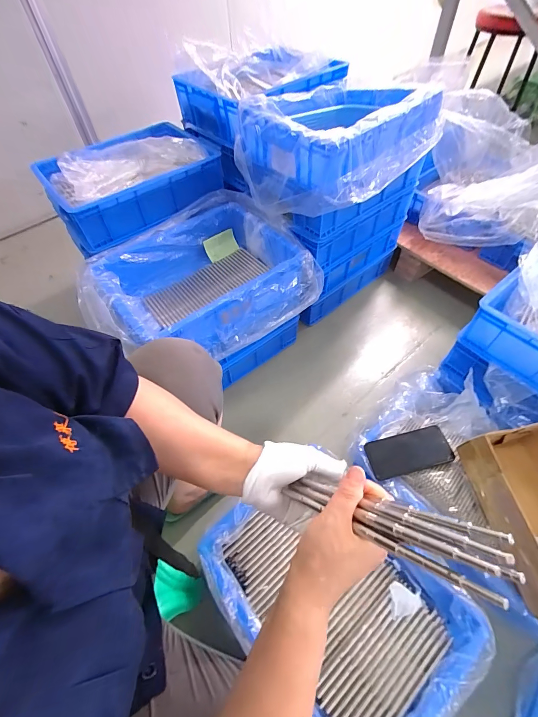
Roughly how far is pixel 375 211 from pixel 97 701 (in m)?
0.976

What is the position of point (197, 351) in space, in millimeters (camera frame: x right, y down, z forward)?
(-103, -10, 472)

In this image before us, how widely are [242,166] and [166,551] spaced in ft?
2.717

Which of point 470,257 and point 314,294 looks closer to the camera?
point 314,294

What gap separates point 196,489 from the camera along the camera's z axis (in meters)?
0.674

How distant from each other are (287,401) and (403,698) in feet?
1.952

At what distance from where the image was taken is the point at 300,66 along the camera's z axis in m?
0.870

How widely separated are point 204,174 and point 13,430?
2.695ft

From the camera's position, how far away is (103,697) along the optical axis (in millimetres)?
202

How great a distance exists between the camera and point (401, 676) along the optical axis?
50.8 cm

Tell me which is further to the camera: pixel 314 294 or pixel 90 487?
pixel 314 294

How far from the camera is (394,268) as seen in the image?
115.9cm

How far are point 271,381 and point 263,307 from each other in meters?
0.282

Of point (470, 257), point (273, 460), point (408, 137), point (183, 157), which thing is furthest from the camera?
point (470, 257)

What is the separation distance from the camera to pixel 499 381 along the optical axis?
0.671 m

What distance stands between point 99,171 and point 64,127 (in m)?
0.728

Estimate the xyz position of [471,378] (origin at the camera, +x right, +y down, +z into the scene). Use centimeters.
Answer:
(45.1, 4.6, 73.3)

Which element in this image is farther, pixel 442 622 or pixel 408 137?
pixel 408 137

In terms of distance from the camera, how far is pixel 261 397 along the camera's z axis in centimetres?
93.2

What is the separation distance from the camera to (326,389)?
0.923 meters

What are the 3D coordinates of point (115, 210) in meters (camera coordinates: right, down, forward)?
(-0.360, -0.347, 0.773)

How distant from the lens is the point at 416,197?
108.8cm

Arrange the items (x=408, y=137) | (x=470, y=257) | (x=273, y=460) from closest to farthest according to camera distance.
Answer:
(x=273, y=460), (x=408, y=137), (x=470, y=257)
